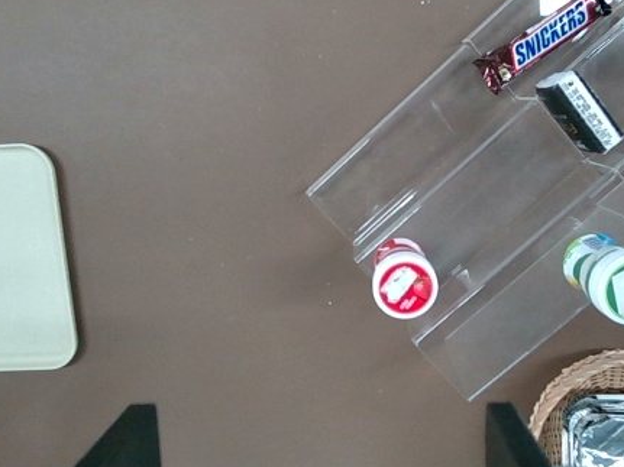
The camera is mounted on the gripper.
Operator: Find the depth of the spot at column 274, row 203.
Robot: around 63.5 cm
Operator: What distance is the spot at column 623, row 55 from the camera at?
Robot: around 56.0 cm
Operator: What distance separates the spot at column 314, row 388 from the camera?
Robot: around 67.3 cm
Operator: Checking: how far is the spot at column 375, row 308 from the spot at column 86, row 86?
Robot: around 39.5 cm
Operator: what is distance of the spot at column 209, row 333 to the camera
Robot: around 67.4 cm
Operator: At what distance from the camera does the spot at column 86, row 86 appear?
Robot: around 63.2 cm
